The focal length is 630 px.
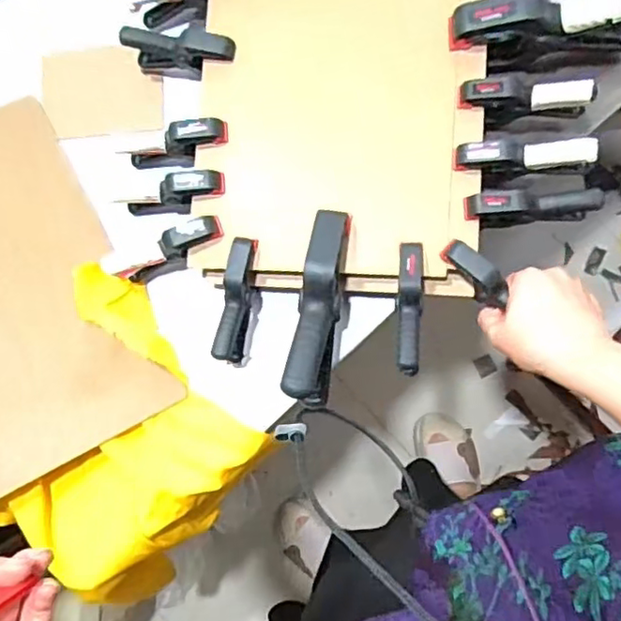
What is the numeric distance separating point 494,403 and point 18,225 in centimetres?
107.2

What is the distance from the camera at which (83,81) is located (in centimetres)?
67.3

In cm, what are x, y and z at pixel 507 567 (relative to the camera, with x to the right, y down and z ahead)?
(10.6, 13.8, 33.9)

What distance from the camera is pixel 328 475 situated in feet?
4.461

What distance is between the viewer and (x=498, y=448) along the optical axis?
1.370 m

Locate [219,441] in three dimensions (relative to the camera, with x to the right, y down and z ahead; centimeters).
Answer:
(-8.8, 12.7, 61.3)

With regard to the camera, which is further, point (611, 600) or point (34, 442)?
point (34, 442)

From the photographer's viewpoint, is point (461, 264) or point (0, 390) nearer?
point (461, 264)

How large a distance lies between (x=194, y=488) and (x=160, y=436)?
0.060m

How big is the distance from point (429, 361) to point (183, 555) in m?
0.634

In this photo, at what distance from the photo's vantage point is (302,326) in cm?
53.9

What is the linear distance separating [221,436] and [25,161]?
0.352 meters

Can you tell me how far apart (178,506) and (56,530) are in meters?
0.126

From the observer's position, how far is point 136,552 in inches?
24.62

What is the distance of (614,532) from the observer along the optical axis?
31.7 centimetres

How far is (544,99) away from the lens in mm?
547

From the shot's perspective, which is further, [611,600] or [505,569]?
[505,569]

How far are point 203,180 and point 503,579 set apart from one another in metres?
0.409

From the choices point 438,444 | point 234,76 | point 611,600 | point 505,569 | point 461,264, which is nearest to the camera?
point 611,600

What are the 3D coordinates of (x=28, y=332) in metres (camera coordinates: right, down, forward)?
(-0.273, 0.021, 0.609)

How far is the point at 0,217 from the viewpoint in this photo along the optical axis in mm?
631

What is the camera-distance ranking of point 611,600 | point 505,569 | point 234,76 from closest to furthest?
1. point 611,600
2. point 505,569
3. point 234,76

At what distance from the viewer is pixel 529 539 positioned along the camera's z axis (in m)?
0.342
